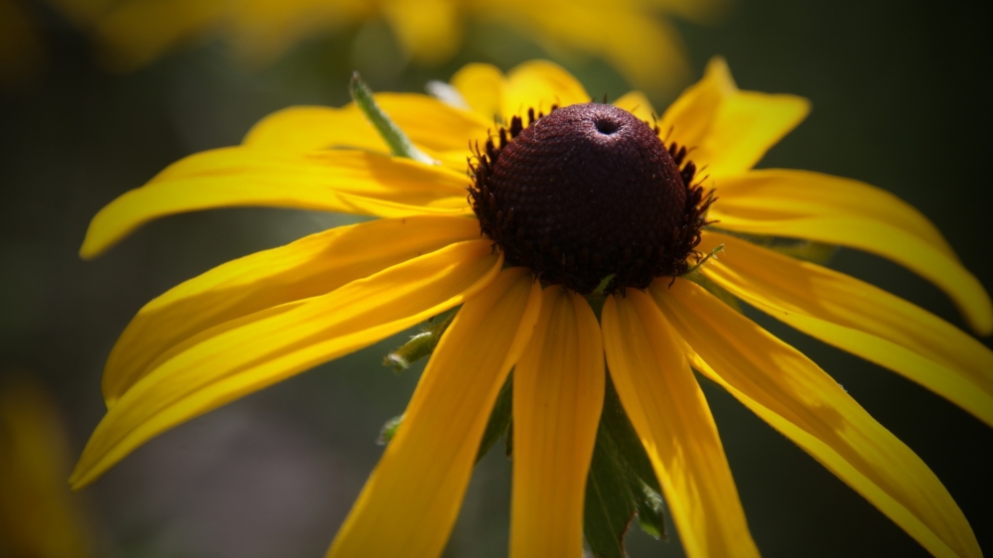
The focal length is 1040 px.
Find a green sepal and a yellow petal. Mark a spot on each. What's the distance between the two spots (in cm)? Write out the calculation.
Green sepal: at (619, 485), depth ≈ 7.3 cm
Yellow petal: at (281, 348), depth ≈ 6.9 cm
Difference across the image ≈ 2.5 cm
Depth difference = 7.3 - 6.9 = 0.4 cm
Distance = √(difference across the image² + depth difference²) = √(2.5² + 0.4²) = 2.5 cm
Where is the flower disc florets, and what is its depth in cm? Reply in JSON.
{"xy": [589, 199], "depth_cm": 7.8}
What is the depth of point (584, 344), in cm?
7.6
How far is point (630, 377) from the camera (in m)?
0.074
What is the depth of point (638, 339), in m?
0.077
